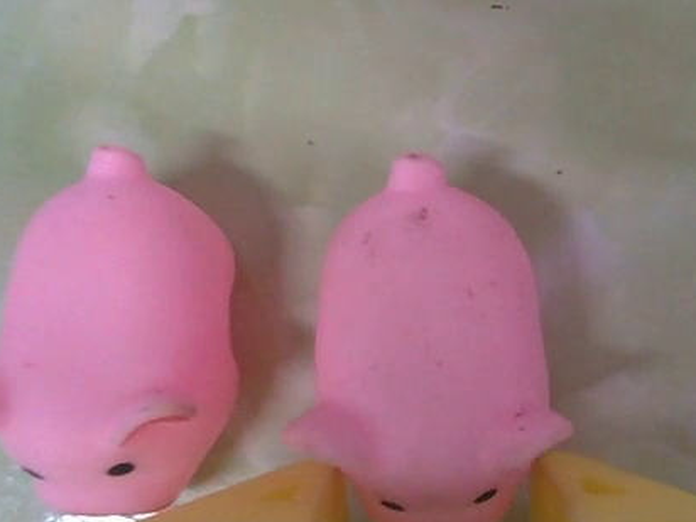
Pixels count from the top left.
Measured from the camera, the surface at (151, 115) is 11.9 centimetres away.
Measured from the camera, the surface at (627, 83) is 10.2 centimetres away.
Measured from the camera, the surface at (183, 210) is 9.4 centimetres away.
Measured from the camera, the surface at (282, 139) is 11.3 centimetres away.
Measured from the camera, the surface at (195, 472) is 10.7 centimetres away.
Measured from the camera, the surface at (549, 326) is 9.9 centimetres away.
